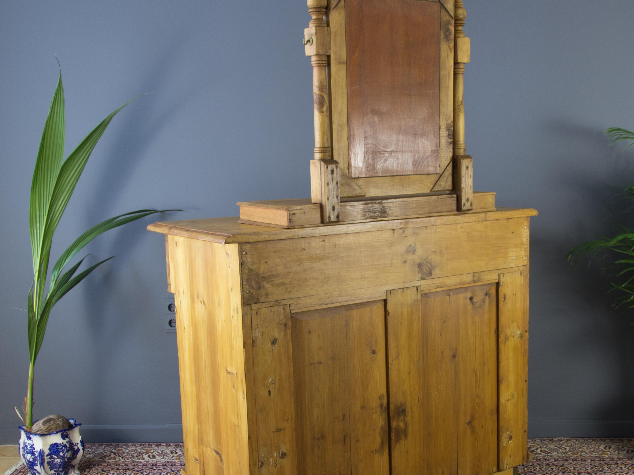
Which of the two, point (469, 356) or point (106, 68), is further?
point (106, 68)

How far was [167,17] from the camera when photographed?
120 inches

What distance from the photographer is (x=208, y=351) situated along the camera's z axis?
7.18 ft

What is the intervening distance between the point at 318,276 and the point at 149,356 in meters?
1.44

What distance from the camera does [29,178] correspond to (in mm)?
3178

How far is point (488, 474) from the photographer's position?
2475 millimetres

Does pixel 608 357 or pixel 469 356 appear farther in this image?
pixel 608 357

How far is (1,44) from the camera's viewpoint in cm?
313

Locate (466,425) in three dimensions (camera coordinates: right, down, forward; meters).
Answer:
(0.56, 0.70, 2.40)

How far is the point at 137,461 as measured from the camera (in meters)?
2.99

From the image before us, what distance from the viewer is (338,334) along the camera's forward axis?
2.12 m

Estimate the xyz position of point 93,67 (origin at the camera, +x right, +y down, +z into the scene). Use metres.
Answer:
(-1.01, -0.77, 3.10)

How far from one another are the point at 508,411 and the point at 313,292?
3.30 ft

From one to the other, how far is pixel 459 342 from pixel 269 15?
1.69 metres

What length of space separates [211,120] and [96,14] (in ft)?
2.25

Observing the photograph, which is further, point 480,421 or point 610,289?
point 610,289

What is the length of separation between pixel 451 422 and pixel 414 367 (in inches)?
11.8

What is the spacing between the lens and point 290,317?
6.65 ft

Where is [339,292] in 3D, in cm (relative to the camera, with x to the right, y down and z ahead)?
(7, 18, 210)

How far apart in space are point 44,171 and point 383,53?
4.95 feet

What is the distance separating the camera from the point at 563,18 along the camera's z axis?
296 centimetres
